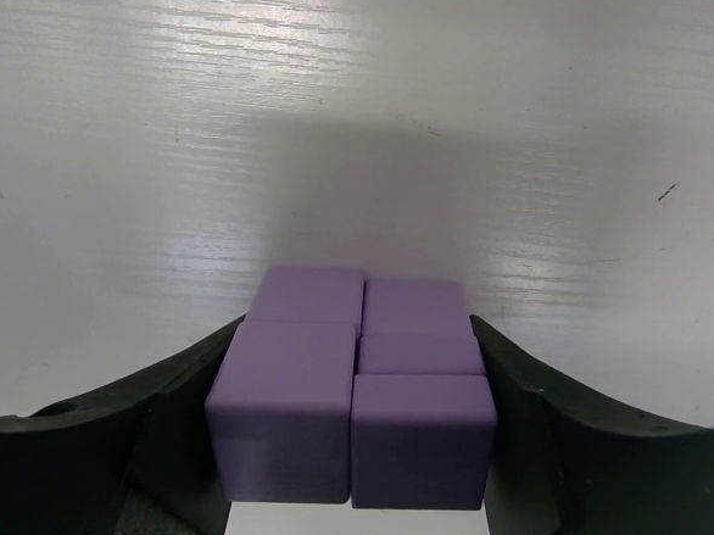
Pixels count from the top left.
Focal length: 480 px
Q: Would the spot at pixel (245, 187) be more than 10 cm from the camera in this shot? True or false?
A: true
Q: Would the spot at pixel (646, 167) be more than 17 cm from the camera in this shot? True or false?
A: false
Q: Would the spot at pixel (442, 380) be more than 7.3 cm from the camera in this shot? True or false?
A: true
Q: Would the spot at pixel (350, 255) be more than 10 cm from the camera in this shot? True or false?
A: true
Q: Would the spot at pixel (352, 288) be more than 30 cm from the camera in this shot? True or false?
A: false
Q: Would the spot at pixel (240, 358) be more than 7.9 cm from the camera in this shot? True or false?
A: true
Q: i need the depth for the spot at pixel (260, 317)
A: 12.3 cm
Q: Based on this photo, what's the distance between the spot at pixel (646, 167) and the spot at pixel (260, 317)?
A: 11.2 cm
